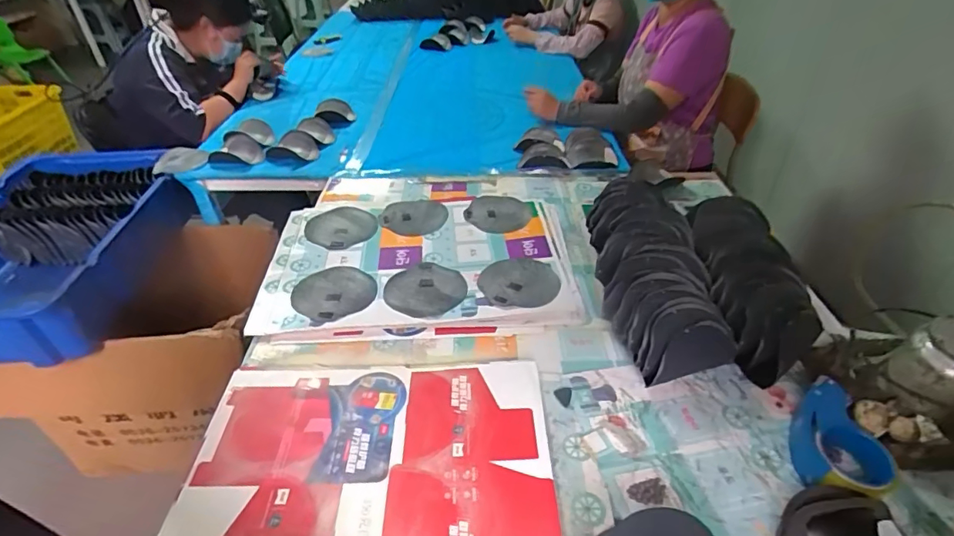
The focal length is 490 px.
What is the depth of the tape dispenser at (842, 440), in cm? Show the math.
Opposite edges: (809, 387), (885, 493)
Actual span: about 17.0 cm
Span in the image = sqrt((885 - 809)^2 + (493 - 387)^2) = 130 px
Depth = focal length * actual span / span in the image = 490 * 17.0 / 130 = 64.1 cm
